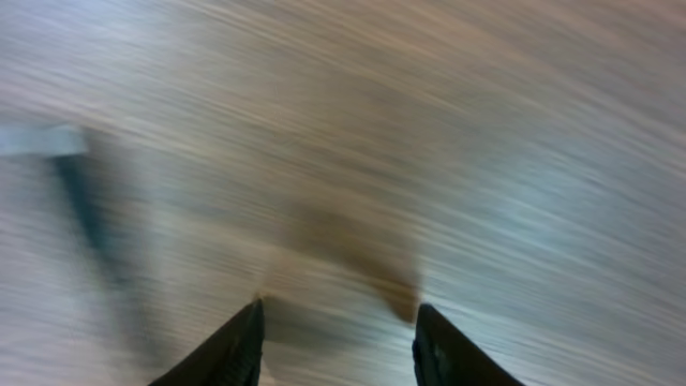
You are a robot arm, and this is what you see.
The spot at pixel x=491, y=286 — depth? [mm] Format: JSON
Answer: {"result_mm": 94}
I want to know how far the spot at pixel x=105, y=229 is from the camera. [mm] Format: JSON
Answer: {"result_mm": 84}
From this vantage point, how far off is the spot at pixel x=129, y=95? [mm] Format: JSON
Answer: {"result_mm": 74}
What's the spatial distance between the spot at pixel x=491, y=286 and the spot at pixel x=105, y=229? [mm] Format: JSON
Answer: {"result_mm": 100}
is the spot at pixel x=621, y=158 further away than 40 mm from cam
Format: JSON
Answer: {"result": true}
